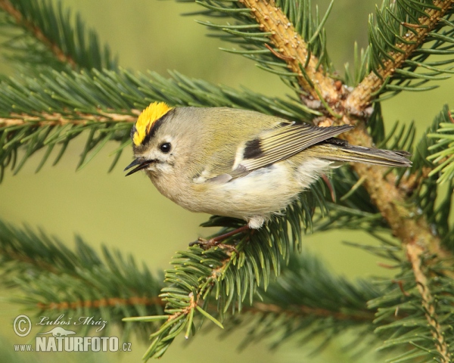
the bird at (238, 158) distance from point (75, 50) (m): 0.060
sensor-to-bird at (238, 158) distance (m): 0.232
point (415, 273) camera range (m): 0.191
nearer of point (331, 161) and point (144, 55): point (331, 161)
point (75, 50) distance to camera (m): 0.226
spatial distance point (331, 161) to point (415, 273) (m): 0.048
